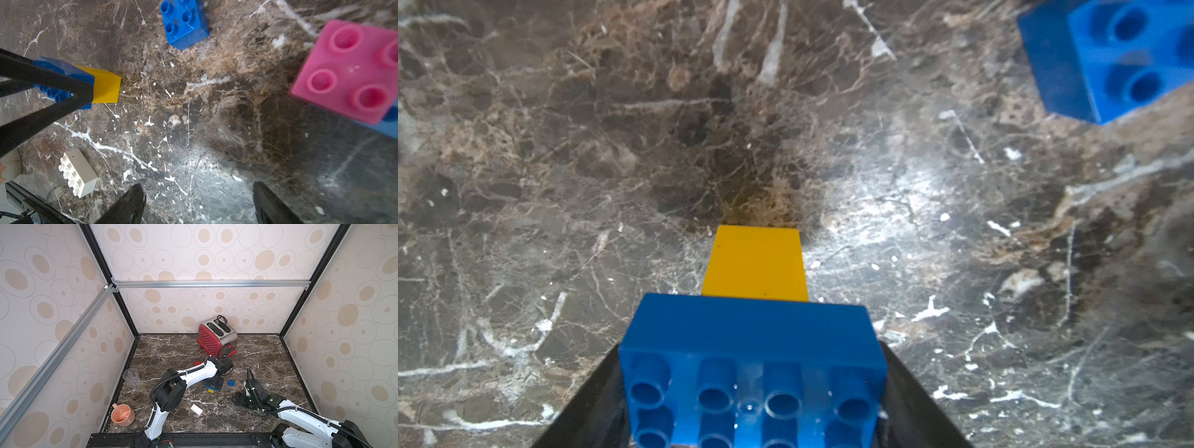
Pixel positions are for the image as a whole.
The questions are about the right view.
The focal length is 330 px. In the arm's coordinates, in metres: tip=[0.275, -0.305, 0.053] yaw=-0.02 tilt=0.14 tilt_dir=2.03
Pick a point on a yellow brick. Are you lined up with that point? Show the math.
Yellow brick: at (755, 263)
Spot straight below the gripper: (748, 361)
Error right in the image: about 0.001 m
Error up in the image: about 0.017 m
Image right, in the arm's axes = (cos(yaw), sin(yaw)) = (cos(-0.02), sin(-0.02)) = (1.000, -0.020)
Image up, in the arm's axes = (-sin(yaw), cos(yaw)) = (0.020, 1.000)
Move = error right * image right + error up * image up = 0.001 * (1.000, -0.020) + 0.017 * (0.020, 1.000) = (0.001, 0.017) m
Goal = tip + move = (0.275, -0.305) + (0.001, 0.017) = (0.276, -0.288) m
Distance to move = sqrt(0.001^2 + 0.017^2) = 0.017 m
Lined up (within 0.02 m)? 0.017 < 0.02, so yes
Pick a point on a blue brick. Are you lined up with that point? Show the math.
Blue brick: at (752, 340)
Spot straight below the gripper: (748, 361)
Error right in the image: about 0.002 m
Error up in the image: about 0.017 m
Image right, in the arm's axes = (cos(yaw), sin(yaw)) = (cos(-0.02), sin(-0.02)) = (1.000, -0.020)
Image up, in the arm's axes = (-sin(yaw), cos(yaw)) = (0.020, 1.000)
Move = error right * image right + error up * image up = 0.002 * (1.000, -0.020) + 0.017 * (0.020, 1.000) = (0.002, 0.017) m
Goal = tip + move = (0.275, -0.305) + (0.002, 0.017) = (0.277, -0.288) m
Distance to move = sqrt(0.002^2 + 0.017^2) = 0.017 m
Lined up (within 0.02 m)? 0.017 < 0.02, so yes
